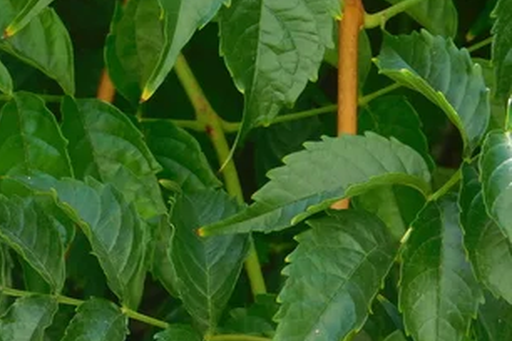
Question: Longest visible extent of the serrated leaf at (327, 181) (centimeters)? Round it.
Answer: 6 centimeters

